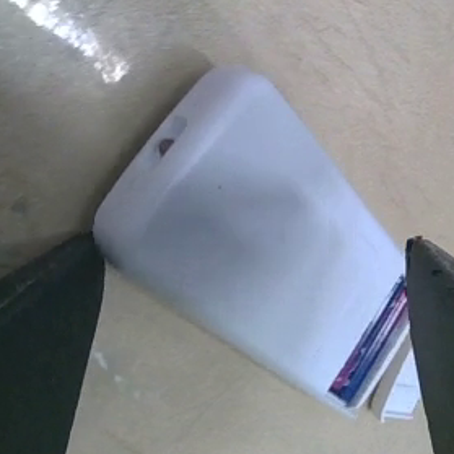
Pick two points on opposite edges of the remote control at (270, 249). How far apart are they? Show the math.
True size ≈ 5.2 cm
Endpoints: (214, 331), (331, 162)
Size in pixels = √((331 − 214)² + (331 − 162)²) = 206 px
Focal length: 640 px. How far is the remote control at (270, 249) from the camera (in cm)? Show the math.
Depth = focal length × true size ÷ size in pixels = 640 × 5.2 ÷ 206 = 16.2 cm
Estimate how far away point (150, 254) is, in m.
0.137
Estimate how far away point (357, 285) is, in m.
0.192
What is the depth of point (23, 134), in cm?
13.4
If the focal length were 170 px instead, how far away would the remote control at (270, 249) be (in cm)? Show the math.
Depth = focal length × true size ÷ size in pixels = 170 × 5.2 ÷ 206 = 4.3 cm
